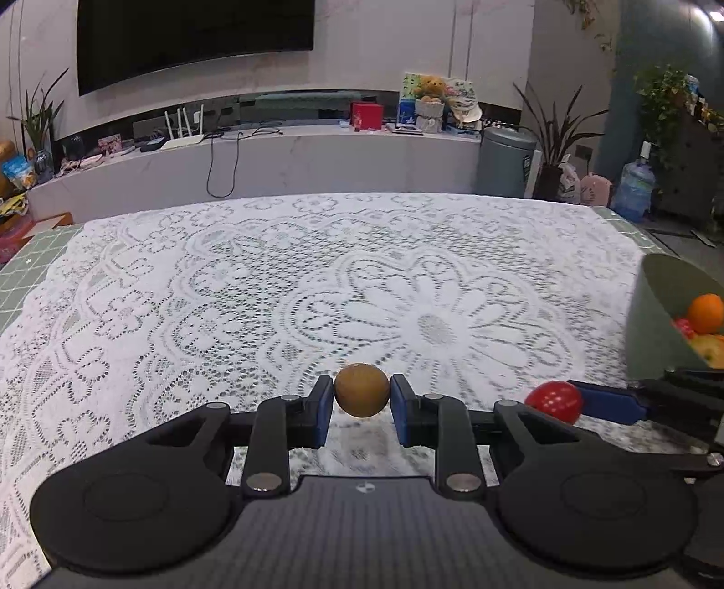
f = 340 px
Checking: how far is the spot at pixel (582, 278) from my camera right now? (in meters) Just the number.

0.34

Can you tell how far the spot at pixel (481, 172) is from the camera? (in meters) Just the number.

1.45

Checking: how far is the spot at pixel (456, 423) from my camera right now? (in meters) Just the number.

0.09

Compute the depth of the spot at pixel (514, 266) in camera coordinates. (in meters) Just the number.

0.35

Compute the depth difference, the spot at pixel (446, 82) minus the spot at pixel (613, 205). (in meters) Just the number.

-0.43

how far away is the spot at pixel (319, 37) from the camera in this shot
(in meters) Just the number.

1.27

